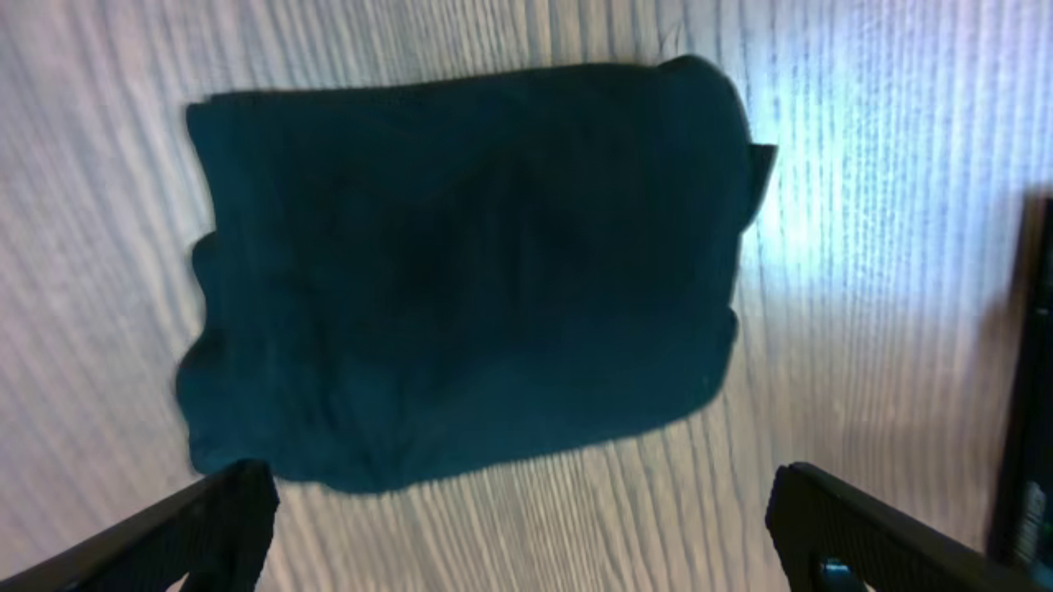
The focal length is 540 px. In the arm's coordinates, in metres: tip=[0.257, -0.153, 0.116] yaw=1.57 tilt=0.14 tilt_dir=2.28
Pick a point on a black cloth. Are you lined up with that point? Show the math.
Black cloth: pixel (466, 260)
Spot straight below the gripper: (495, 307)
Offset right in the image ≈ -0.009 m
Offset up in the image ≈ 0.016 m
Image right, in the arm's axes = (cos(yaw), sin(yaw)) = (cos(1.57), sin(1.57)) = (0.001, 1.000)
Image up, in the arm's axes = (-sin(yaw), cos(yaw)) = (-1.000, 0.001)
Move = offset right * image right + offset up * image up = -0.009 * (0.001, 1.000) + 0.016 * (-1.000, 0.001) = (-0.016, -0.009) m
Goal = tip + move = (0.257, -0.153) + (-0.016, -0.009) = (0.241, -0.162) m
Distance to move = sqrt((-0.016)^2 + (-0.009)^2) = 0.018 m
Lined up (within 0.02 m)? 0.018 < 0.02, so yes
